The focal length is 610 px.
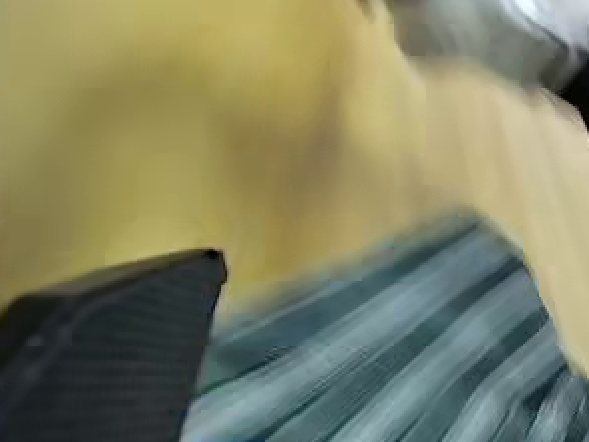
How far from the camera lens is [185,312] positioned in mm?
93

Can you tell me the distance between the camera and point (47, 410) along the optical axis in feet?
0.21

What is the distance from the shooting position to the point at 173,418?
0.09m

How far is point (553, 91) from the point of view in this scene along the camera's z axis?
0.32 metres

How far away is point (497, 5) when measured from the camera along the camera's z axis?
301mm

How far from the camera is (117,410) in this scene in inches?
2.98

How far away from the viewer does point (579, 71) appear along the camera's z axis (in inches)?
12.23

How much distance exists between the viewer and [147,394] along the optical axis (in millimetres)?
83
